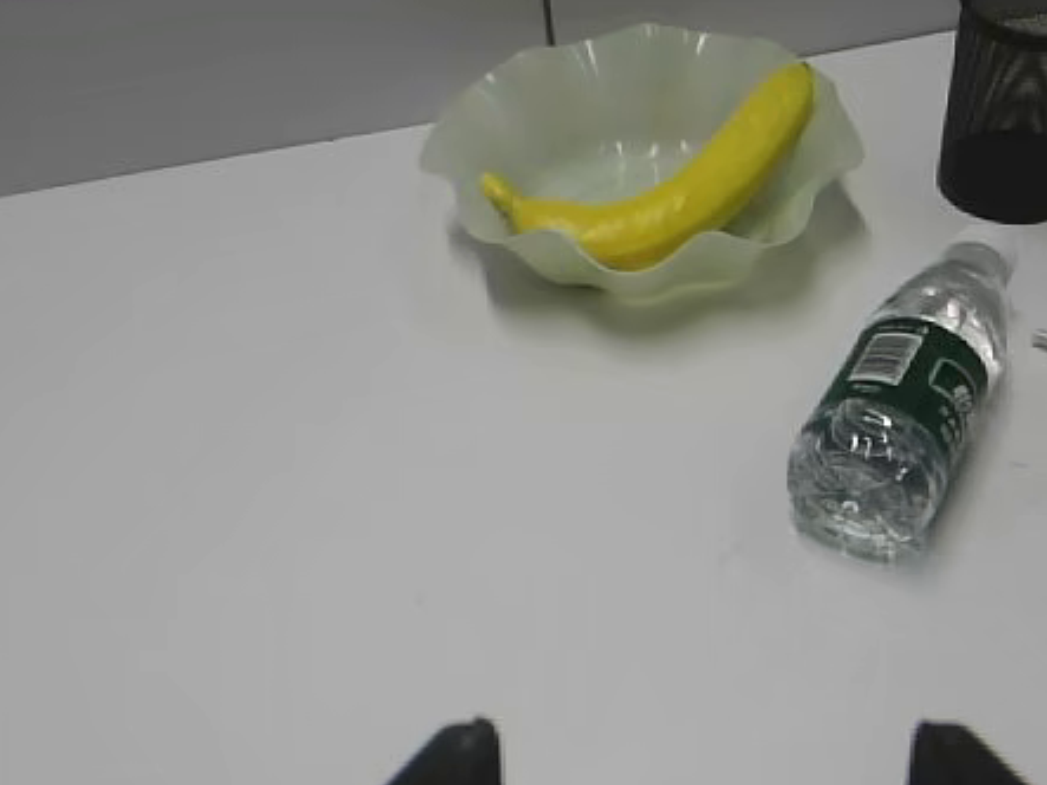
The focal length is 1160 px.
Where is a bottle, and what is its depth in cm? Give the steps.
Location: (875, 455)
Edge pixels: (850, 357), (978, 416)
Apparent size = sqrt((978 - 850)^2 + (416 - 357)^2) = 141 px
Actual size: about 5.5 cm
Distance from the camera = focal length * actual size / apparent size = 1160 * 5.5 / 141 = 45.2 cm
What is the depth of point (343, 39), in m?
0.65
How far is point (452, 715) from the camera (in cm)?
41.0
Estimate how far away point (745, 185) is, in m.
0.57
